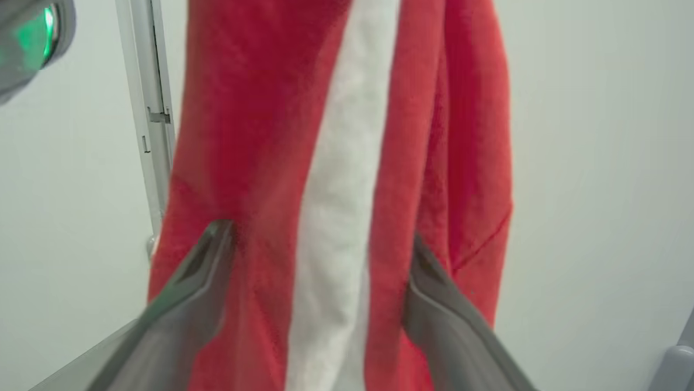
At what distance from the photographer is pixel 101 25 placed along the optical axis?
595 mm

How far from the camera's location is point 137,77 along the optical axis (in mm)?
679

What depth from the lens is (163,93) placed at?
0.79 meters

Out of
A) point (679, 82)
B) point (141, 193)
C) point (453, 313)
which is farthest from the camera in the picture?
point (141, 193)

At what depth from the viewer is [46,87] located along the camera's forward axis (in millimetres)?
531

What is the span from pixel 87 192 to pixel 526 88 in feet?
2.38

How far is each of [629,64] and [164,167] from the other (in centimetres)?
83.1

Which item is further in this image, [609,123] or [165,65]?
[165,65]

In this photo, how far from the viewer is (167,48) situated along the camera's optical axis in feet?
2.48

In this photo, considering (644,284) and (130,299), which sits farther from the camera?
(130,299)

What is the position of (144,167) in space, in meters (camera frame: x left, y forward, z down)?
(0.410, 0.727, -0.057)

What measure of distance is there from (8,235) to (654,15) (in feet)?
3.04

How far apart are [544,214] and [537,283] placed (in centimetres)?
11.4

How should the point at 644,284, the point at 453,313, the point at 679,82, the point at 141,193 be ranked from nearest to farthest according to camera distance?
the point at 453,313 < the point at 679,82 < the point at 644,284 < the point at 141,193

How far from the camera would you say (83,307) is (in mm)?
650

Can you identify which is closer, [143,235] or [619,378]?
[619,378]

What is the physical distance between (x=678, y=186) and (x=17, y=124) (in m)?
0.92

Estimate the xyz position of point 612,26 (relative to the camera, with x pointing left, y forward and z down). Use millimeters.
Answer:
(-330, 509, -210)

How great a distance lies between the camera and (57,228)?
1.911ft

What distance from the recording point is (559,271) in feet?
2.04

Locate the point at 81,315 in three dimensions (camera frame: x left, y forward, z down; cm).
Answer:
(49.4, 64.9, 22.5)

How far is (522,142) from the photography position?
58.3 centimetres

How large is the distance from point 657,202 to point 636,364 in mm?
260
